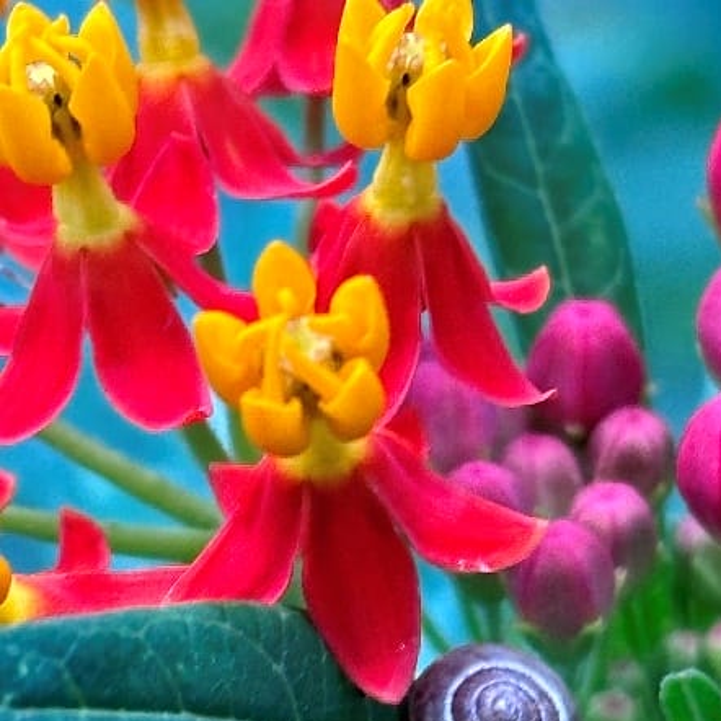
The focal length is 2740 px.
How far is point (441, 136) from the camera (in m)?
0.102
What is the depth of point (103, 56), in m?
0.101
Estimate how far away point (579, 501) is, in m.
0.109
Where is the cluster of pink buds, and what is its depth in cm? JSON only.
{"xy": [563, 462], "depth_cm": 11.1}
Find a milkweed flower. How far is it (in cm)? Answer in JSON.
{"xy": [333, 477], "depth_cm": 9.8}
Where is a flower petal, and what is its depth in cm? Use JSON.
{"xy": [361, 588], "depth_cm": 9.7}
